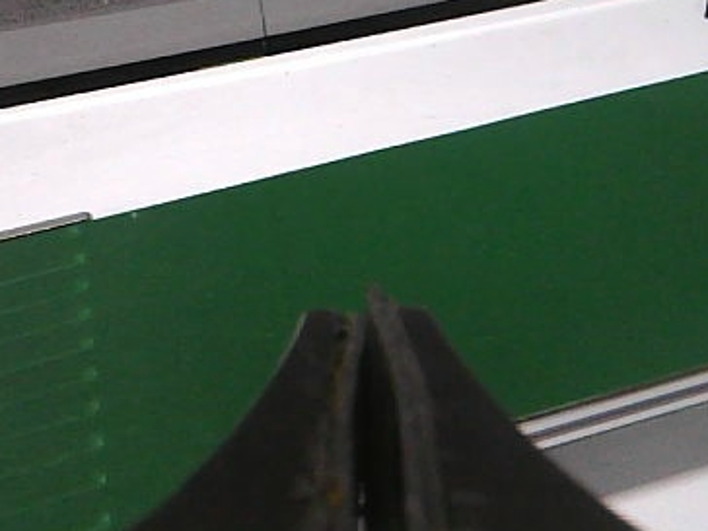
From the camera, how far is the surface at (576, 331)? 360 mm
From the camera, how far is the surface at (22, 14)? 541 mm
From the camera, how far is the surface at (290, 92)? 573 mm
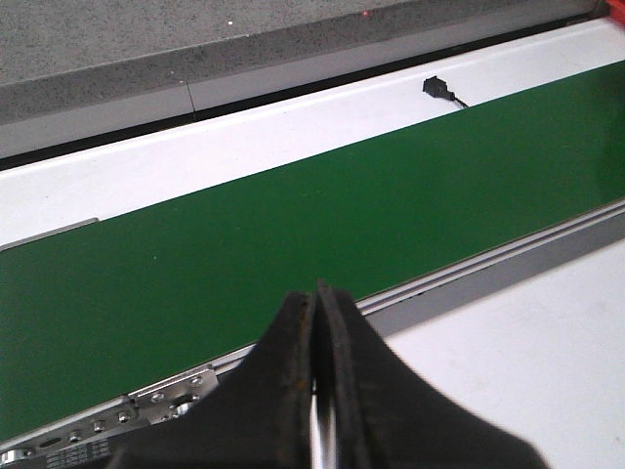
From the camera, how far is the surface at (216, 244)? 364 mm
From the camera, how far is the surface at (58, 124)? 519 mm
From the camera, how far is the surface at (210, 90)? 557 mm
